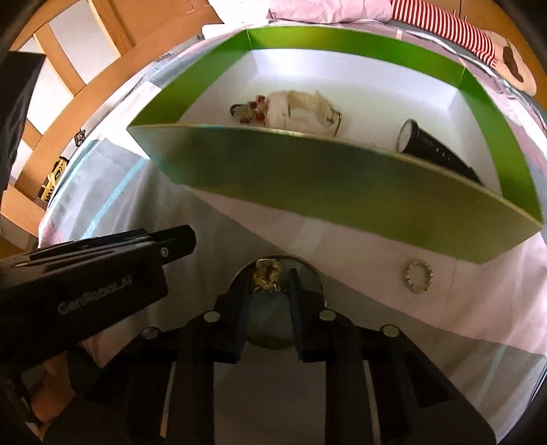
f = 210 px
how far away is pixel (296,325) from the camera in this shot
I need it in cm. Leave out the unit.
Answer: 7.8
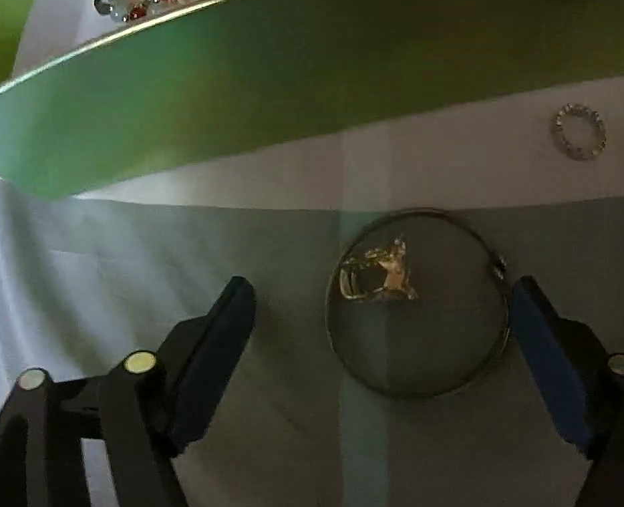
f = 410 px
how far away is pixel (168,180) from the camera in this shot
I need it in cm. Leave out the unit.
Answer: 14.3
